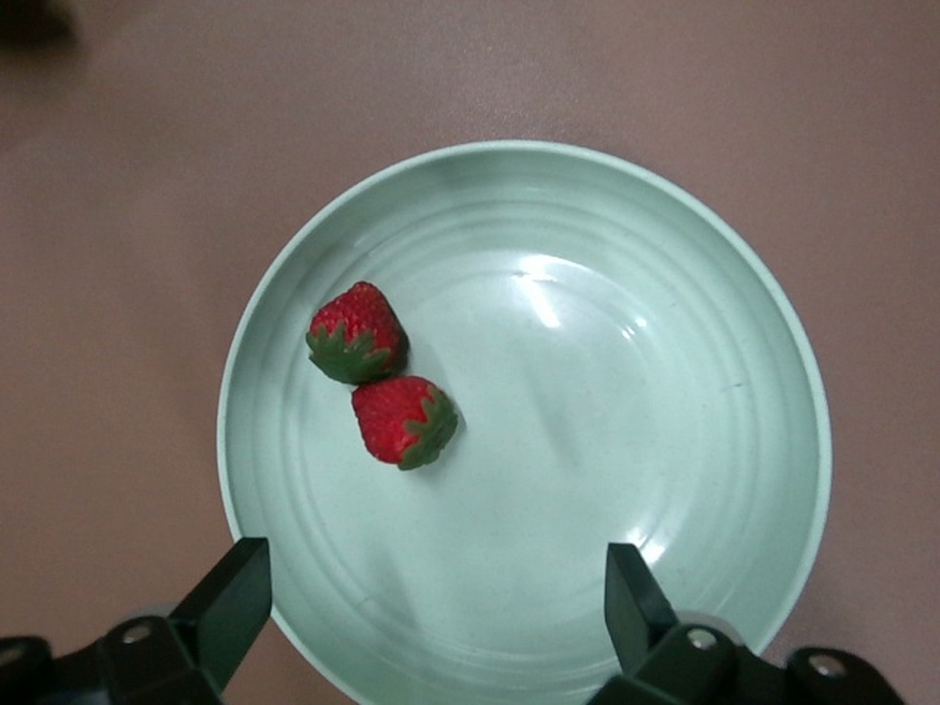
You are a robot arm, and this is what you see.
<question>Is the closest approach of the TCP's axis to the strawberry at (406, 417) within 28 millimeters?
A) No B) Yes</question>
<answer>A</answer>
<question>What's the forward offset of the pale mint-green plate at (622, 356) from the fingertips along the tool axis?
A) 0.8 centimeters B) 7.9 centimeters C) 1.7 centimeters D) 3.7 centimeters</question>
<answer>D</answer>
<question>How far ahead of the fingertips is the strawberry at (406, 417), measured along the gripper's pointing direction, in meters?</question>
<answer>0.023 meters.</answer>
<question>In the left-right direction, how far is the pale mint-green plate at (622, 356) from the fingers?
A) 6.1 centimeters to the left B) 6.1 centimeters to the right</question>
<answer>B</answer>
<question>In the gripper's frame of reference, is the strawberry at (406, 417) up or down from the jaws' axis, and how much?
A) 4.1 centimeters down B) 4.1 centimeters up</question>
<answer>B</answer>
